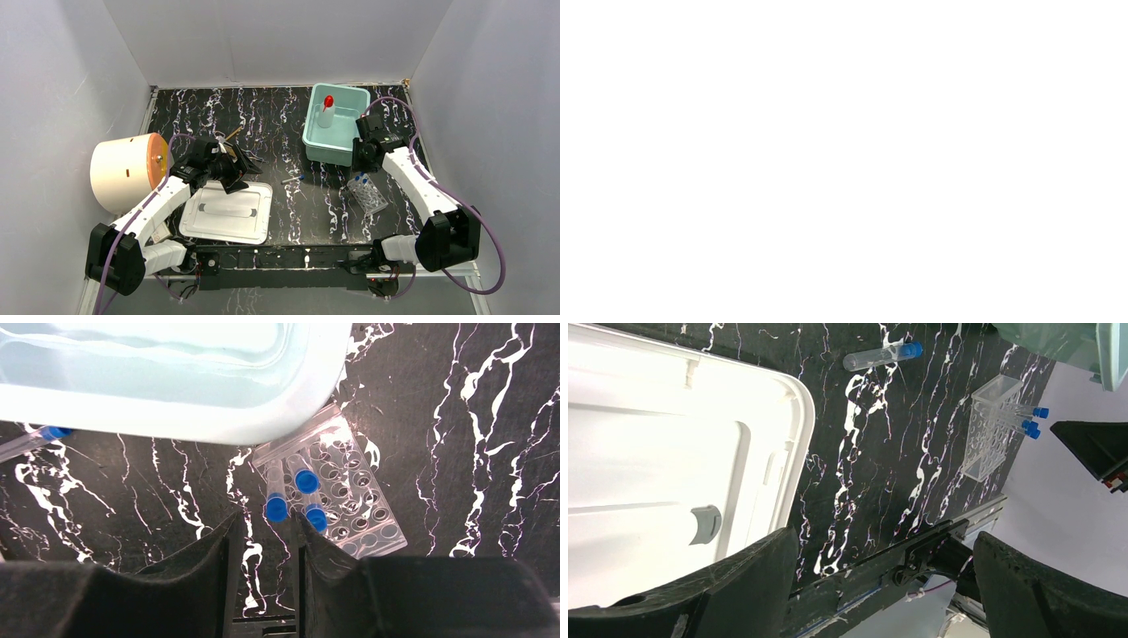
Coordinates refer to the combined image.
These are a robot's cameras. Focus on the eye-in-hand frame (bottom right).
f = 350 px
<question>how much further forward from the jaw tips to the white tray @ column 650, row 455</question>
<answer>1.9 inches.</answer>
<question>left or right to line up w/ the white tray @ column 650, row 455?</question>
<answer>Left.</answer>
